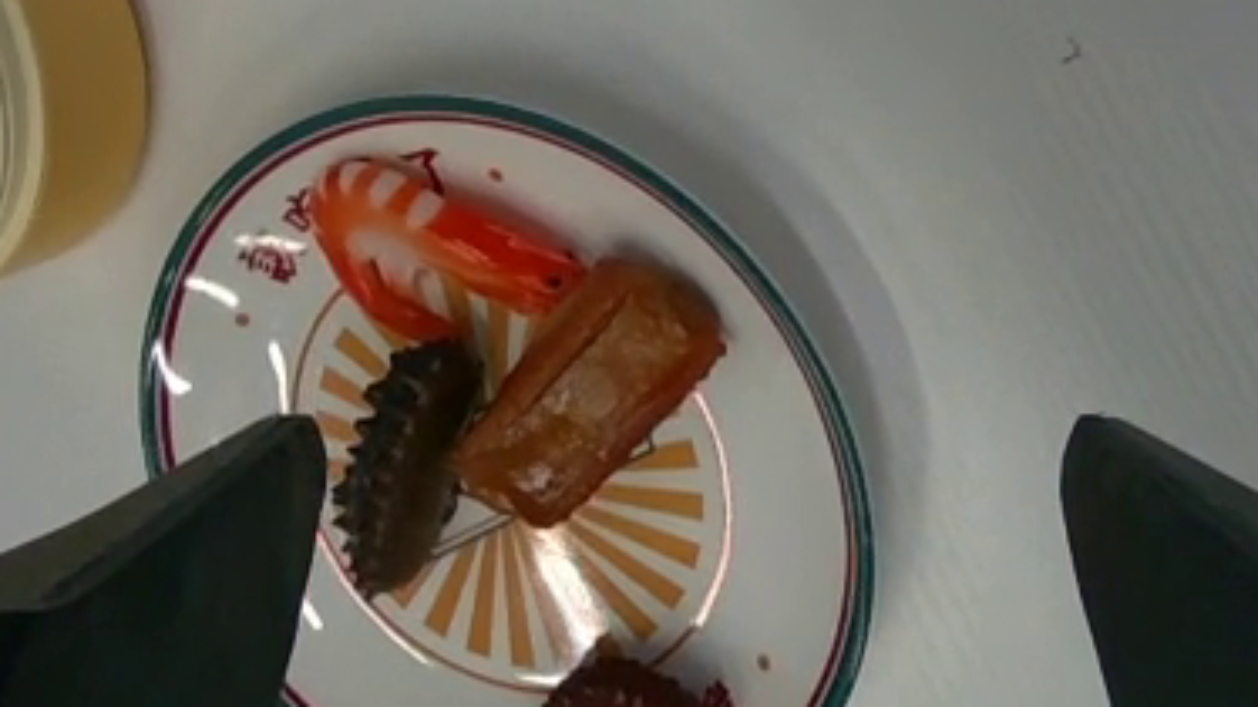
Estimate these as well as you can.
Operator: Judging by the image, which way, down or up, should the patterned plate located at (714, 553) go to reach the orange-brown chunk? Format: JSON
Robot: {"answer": "up"}
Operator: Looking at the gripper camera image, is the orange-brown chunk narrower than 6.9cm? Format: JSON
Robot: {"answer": true}
